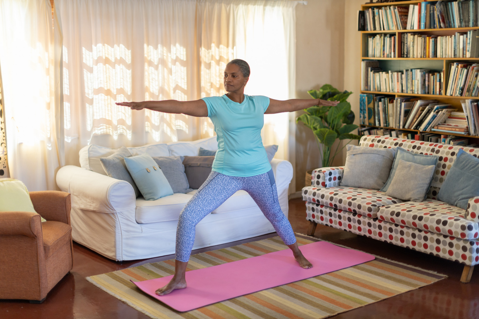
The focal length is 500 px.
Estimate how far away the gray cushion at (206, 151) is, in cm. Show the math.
Edge pixels: (198, 150), (215, 154)
Actual span ≈ 16.2 cm
Span in the image = √((215 - 198)² + (154 - 150)²) = 17 px
Distance from the camera = focal length × actual span / span in the image = 500 × 16.2 / 17 = 476.5 cm
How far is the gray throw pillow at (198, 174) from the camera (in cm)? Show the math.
Edge pixels: (197, 155), (197, 189)
Actual span ≈ 29.8 cm
Span in the image = 189 - 155 = 34 px
Distance from the camera = focal length × actual span / span in the image = 500 × 29.8 / 34 = 438.2 cm
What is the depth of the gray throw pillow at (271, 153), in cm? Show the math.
Edge pixels: (270, 145), (270, 162)
Actual span ≈ 15.7 cm
Span in the image = 162 - 145 = 17 px
Distance from the camera = focal length × actual span / span in the image = 500 × 15.7 / 17 = 461.8 cm
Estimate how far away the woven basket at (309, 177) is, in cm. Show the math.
Edge pixels: (309, 169), (307, 186)
Actual span ≈ 19.1 cm
Span in the image = √((309 - 307)² + (186 - 169)²) = 17 px
Distance from the camera = focal length × actual span / span in the image = 500 × 19.1 / 17 = 561.8 cm
